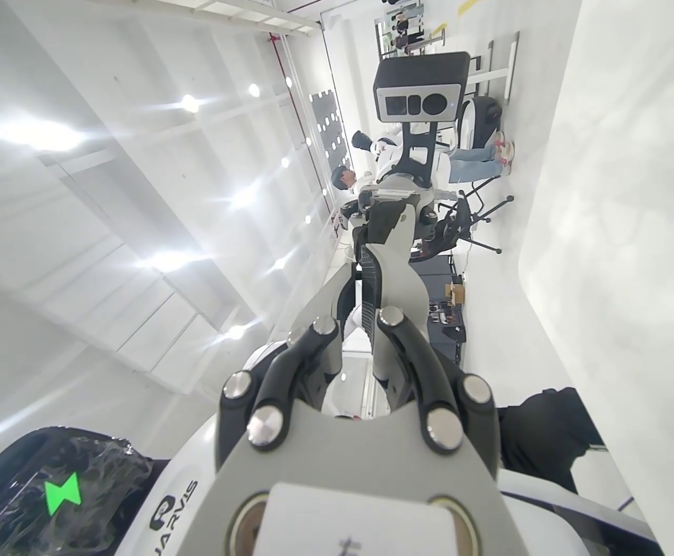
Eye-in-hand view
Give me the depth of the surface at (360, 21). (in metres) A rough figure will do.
5.25 metres
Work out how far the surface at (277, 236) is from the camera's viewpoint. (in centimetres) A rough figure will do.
523 centimetres
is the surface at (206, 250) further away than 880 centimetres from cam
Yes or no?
no
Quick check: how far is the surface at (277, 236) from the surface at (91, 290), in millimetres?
2934 millimetres
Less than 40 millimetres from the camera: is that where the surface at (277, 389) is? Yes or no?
no
